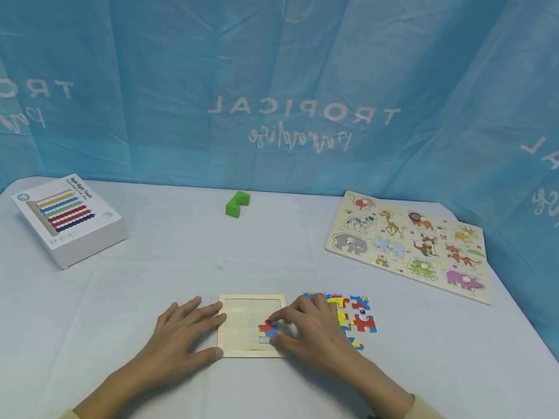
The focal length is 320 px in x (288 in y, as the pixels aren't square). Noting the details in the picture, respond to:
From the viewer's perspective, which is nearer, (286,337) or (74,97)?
(286,337)

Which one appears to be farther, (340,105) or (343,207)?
(343,207)

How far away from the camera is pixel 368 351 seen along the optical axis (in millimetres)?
500

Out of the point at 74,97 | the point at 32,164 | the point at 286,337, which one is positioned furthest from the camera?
the point at 32,164

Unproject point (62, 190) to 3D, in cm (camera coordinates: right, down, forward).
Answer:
(-41.6, -4.0, 57.5)

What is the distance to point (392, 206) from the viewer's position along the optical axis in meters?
0.791

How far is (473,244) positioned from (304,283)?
38.8 centimetres

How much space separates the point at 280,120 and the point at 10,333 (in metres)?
0.597

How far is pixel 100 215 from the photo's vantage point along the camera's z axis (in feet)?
1.765

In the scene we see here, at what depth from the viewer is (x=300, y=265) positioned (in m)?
0.604

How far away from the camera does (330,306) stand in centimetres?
49.1

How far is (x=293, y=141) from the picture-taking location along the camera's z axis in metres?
0.699

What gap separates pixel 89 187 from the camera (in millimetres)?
603

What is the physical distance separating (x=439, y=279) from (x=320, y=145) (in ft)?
1.200

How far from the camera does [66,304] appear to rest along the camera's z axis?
0.454 metres

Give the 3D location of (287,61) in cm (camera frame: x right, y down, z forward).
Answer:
(1.4, -29.3, 57.9)

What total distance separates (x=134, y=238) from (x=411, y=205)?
628mm

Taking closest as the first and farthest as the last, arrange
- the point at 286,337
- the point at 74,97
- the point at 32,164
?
1. the point at 286,337
2. the point at 74,97
3. the point at 32,164

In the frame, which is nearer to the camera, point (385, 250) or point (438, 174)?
point (385, 250)

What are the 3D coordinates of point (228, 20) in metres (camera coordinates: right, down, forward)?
(-0.080, -0.333, 0.504)

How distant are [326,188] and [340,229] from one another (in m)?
0.139

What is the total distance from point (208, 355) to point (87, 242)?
28.7cm

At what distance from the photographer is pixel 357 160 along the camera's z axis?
740mm
